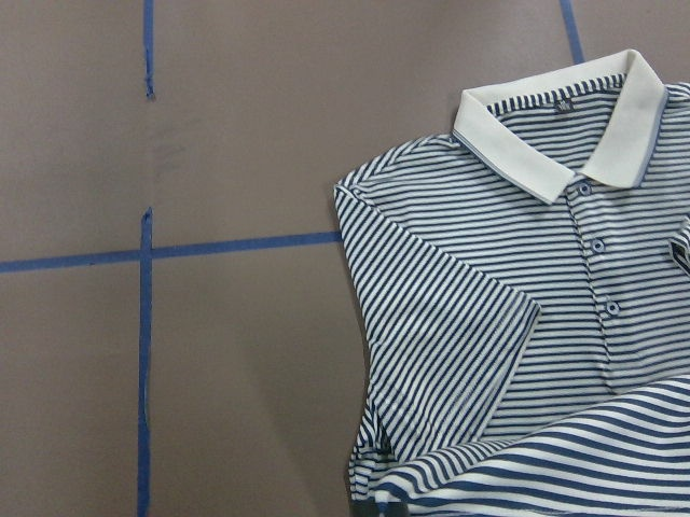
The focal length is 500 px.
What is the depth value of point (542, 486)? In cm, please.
22.1 cm

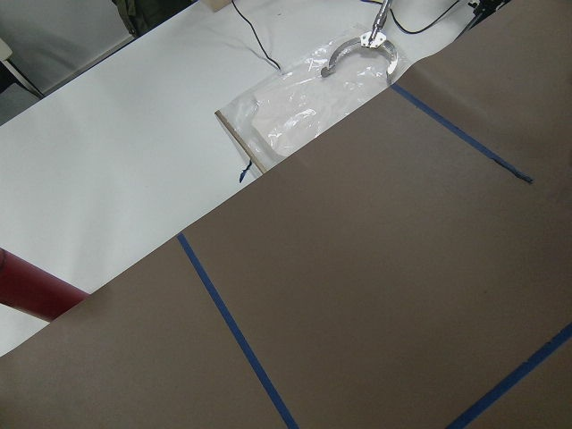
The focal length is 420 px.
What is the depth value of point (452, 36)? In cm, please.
82.1 cm

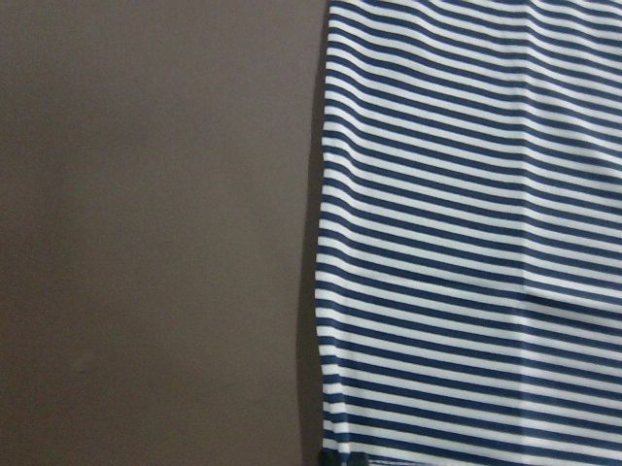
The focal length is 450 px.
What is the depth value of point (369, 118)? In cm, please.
20.1 cm

